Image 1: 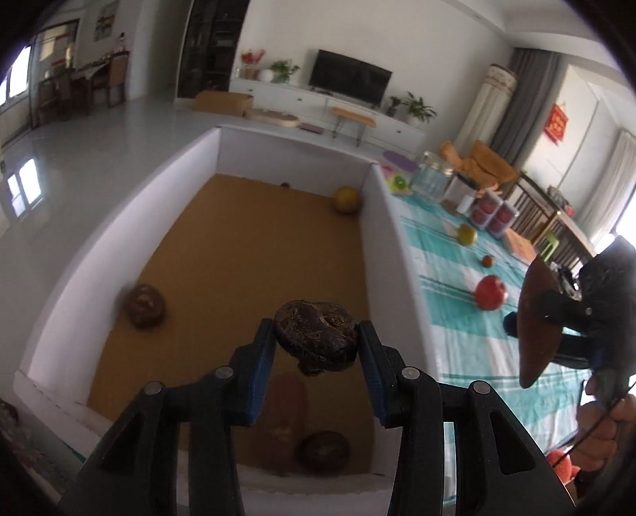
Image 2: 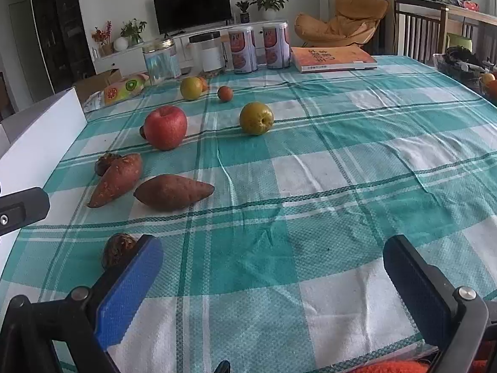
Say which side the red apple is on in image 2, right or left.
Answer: Left.
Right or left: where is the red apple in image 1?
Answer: Right.
